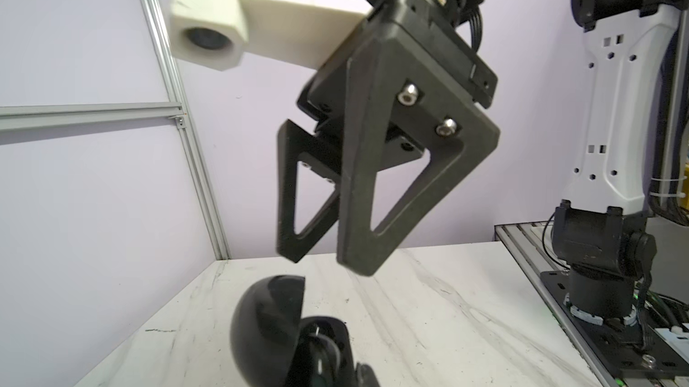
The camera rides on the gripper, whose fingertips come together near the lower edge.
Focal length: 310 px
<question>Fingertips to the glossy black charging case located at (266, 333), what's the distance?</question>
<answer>The glossy black charging case located at (266, 333) is 0.027 metres away.</answer>
